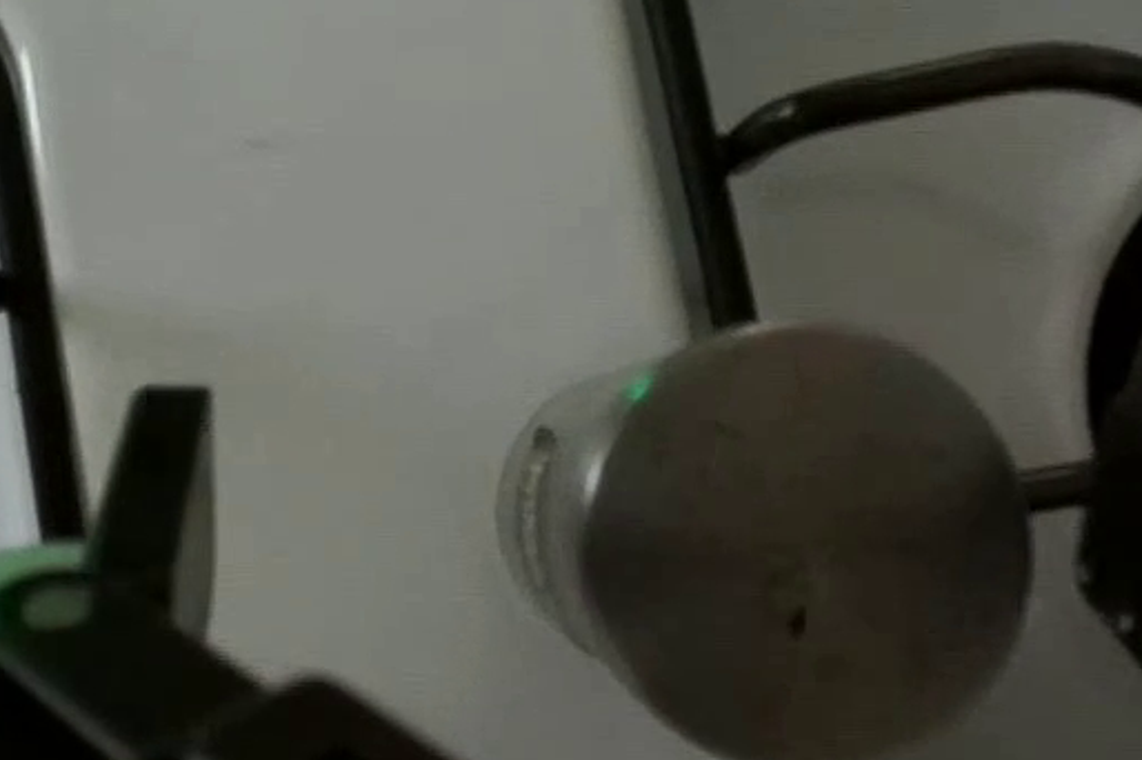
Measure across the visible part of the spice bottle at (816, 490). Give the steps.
Physical size ≈ 4.3 cm
Edge pixels: (634, 694), (931, 363)
Size in pixels = √((931 − 634)² + (694 − 363)²) = 445 px
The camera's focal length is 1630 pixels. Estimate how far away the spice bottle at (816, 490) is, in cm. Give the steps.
Depth = focal length × physical size / size in pixels = 1630 × 4.3 / 445 = 15.8 cm
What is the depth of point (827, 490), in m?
0.155
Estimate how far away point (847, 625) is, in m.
0.154
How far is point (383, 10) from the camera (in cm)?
26.1
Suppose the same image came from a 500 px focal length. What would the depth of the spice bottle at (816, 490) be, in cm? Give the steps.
Depth = focal length × physical size / size in pixels = 500 × 4.3 / 445 = 4.8 cm
